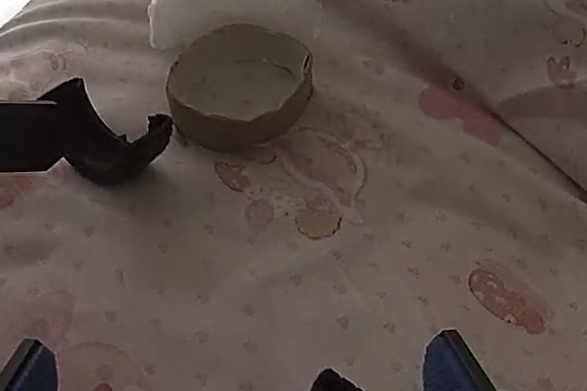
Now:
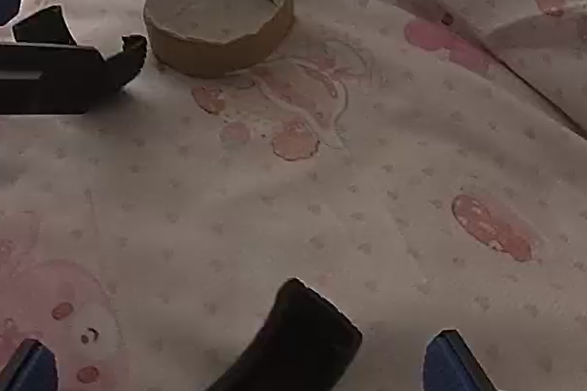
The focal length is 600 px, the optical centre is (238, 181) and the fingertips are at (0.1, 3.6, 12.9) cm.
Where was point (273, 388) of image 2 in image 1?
out of view
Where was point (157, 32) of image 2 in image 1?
[180, 108]
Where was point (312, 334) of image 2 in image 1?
out of view
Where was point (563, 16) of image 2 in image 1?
[573, 88]
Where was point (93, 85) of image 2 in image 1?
[123, 166]
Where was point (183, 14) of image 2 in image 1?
[202, 84]
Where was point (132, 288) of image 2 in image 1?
[169, 370]
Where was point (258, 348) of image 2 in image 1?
out of view
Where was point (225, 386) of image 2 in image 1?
out of view
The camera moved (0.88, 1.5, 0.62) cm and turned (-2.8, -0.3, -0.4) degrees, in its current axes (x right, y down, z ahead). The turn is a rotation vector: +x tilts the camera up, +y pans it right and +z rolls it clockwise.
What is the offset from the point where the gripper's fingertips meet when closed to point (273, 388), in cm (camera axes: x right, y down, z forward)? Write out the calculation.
In image 1: out of view, so can't triangulate
Estimated depth: about 11.8 cm
Right of the camera: about 0.7 cm
Down from the camera: about 4.3 cm
From the fingertips = (right, down, depth) - fingertips = (0.7, 4.3, 11.8) - (0.1, 3.6, 12.9) = (0.6, 0.7, -1.1) cm
Between the fingers? yes
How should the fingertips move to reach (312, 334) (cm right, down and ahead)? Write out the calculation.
In image 1: out of view, so can't triangulate
Estimated depth: about 11.6 cm
Right of the camera = (x - centre x) * depth / focal length = (312 - 238) * 11.6 / 600 = 1.4 cm
Down from the camera = (y - centre y) * depth / focal length = (334 - 181) * 11.6 / 600 = 3.0 cm
From the fingertips = (right, down, depth) - fingertips = (1.4, 3.0, 11.6) - (0.1, 3.6, 12.9) = (1.3, -0.6, -1.3) cm
Between the fingers? yes
